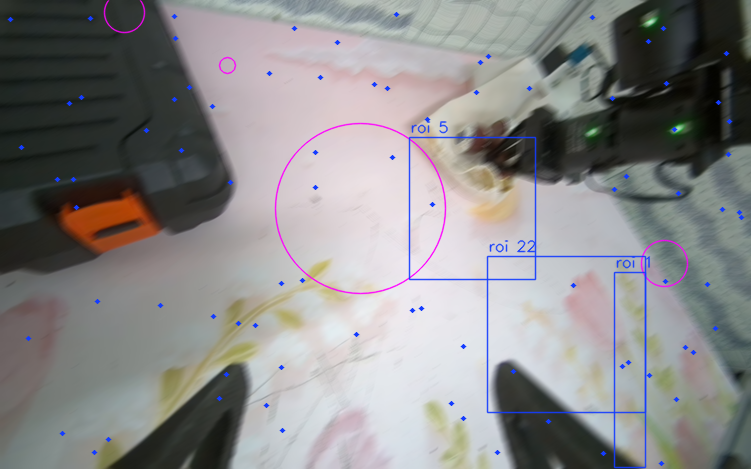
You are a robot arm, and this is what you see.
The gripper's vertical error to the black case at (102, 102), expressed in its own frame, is 8.0cm up.
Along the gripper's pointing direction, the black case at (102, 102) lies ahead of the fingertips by 12.0cm.
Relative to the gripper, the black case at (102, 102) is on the left.
